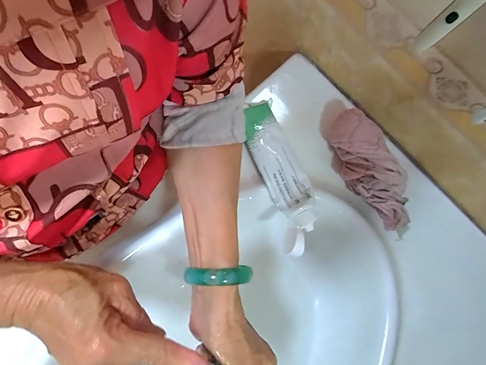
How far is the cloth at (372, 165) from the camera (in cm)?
40.2
